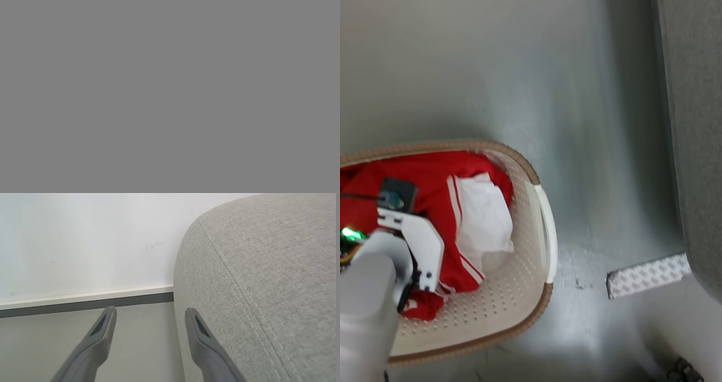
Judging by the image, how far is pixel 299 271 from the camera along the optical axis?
0.430 feet

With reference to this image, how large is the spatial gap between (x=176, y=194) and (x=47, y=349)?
1.784ft

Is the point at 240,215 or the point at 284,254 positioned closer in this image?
the point at 284,254

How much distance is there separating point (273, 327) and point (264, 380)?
0.033 meters

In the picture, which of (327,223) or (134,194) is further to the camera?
(134,194)

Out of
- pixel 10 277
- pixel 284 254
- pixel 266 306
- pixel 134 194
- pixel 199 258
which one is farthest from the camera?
pixel 10 277

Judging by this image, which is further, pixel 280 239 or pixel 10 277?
pixel 10 277

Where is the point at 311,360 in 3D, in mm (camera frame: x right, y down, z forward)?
(74, 38, 90)

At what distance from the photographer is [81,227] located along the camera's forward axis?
427mm

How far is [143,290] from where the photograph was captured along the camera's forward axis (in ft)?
1.816

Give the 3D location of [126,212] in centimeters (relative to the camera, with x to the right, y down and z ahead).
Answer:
(-10.0, -17.9, 41.7)

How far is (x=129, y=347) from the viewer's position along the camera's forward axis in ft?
1.539

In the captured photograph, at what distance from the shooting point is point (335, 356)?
0.284 ft

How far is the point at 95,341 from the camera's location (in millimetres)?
75

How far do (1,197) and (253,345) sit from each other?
22.02 inches

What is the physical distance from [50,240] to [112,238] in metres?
0.164

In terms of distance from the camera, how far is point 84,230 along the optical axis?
1.422 feet

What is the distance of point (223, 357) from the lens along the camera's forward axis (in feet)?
0.234

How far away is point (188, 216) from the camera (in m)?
0.439

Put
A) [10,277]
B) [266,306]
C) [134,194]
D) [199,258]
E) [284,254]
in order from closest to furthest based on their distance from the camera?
[266,306] → [284,254] → [199,258] → [134,194] → [10,277]

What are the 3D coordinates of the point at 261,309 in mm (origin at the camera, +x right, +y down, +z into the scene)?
(64, 15, 124)

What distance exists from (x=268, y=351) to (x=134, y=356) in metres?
0.403

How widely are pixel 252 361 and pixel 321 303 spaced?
5.5cm
